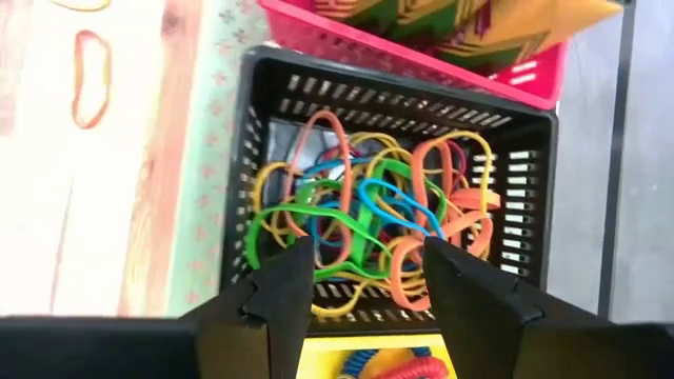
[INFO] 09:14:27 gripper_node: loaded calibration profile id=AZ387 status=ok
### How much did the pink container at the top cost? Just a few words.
Can't tell from the photo.

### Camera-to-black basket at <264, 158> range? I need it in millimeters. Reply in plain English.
175 mm or so.

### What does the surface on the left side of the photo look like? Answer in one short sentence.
It is a pale, brightly lit surface with a pinkish wood-like strip and a patterned edge.

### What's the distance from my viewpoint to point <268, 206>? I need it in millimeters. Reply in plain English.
The depth is 170 mm.

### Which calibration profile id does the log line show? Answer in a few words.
AZ387

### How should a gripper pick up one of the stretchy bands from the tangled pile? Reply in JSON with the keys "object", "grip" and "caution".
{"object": "stretchy band", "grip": "pinch one exposed loop near the top of the pile", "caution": "lift slowly so that tangled bands can slip free and nothing snaps back"}

